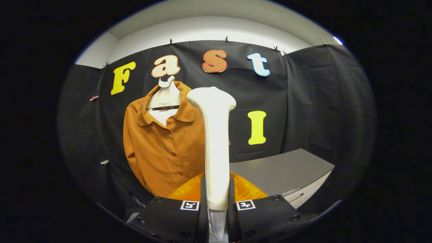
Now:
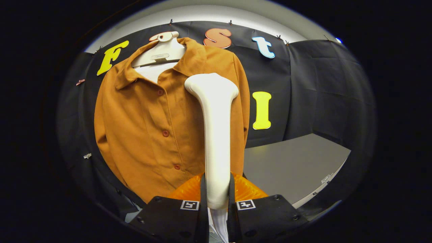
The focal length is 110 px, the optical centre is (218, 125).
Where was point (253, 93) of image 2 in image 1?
[249, 113]
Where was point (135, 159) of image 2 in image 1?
[155, 168]
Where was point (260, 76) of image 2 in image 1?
[254, 96]
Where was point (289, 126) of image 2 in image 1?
[285, 139]
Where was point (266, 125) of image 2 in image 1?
[261, 140]
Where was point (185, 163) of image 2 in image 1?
[186, 172]
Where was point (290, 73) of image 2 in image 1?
[286, 87]
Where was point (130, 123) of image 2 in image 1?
[151, 148]
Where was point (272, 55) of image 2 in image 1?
[267, 72]
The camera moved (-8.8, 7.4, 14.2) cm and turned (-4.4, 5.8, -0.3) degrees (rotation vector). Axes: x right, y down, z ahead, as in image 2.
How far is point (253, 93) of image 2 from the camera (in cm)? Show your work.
Same point in image 1: (249, 113)
Lens distortion: too large to triangulate
Depth ≈ 69.6 cm
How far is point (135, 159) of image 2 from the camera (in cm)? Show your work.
Same point in image 1: (155, 168)
Lens distortion: too large to triangulate
Depth ≈ 20.1 cm
